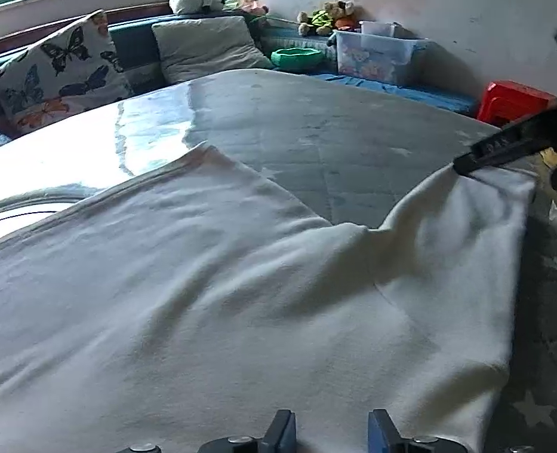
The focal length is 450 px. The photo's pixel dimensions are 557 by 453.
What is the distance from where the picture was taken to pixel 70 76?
177.9 centimetres

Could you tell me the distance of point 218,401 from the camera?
0.164 metres

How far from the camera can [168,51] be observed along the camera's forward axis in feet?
7.208

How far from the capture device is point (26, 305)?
23.4 centimetres

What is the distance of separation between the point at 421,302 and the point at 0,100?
6.504ft

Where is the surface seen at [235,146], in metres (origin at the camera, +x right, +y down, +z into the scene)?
(-0.043, -0.079, 0.434)

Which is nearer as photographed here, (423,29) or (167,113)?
(167,113)

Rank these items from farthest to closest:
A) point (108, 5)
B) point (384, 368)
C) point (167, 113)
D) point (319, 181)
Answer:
point (108, 5) → point (167, 113) → point (319, 181) → point (384, 368)

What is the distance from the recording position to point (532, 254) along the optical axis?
0.894 feet

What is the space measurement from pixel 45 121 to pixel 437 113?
169.7 centimetres

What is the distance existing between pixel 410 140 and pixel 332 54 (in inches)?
79.26

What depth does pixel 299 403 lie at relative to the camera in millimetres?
164

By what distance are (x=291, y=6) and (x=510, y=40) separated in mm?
1393

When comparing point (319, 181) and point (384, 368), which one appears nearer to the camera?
point (384, 368)

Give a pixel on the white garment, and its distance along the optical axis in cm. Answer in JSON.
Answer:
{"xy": [138, 312], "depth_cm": 22.1}

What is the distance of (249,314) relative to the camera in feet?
0.708

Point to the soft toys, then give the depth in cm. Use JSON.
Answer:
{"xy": [326, 17], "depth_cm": 239.0}

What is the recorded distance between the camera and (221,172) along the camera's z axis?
13.90 inches

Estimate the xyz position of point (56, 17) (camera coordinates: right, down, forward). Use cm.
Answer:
(-138.9, -135.3, 229.1)

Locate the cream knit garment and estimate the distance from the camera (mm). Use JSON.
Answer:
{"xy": [185, 300], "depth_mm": 226}
